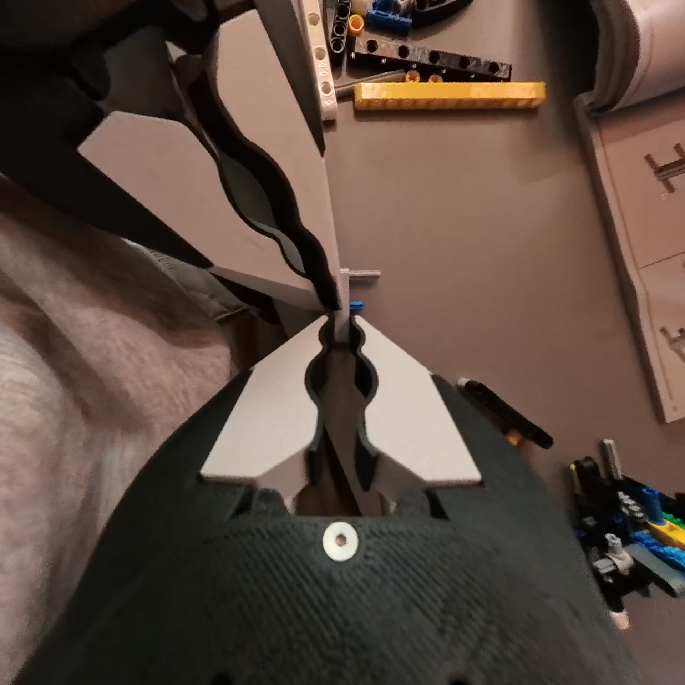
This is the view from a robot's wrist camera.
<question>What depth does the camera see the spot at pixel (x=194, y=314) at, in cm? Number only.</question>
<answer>12.3</answer>
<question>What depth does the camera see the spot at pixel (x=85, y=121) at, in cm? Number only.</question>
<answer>6.6</answer>
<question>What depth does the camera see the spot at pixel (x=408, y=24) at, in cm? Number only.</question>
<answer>14.8</answer>
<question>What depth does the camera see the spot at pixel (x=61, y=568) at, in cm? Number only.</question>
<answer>8.1</answer>
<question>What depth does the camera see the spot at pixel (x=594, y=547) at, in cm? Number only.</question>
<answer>16.7</answer>
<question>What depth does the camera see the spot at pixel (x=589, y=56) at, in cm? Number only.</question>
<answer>16.2</answer>
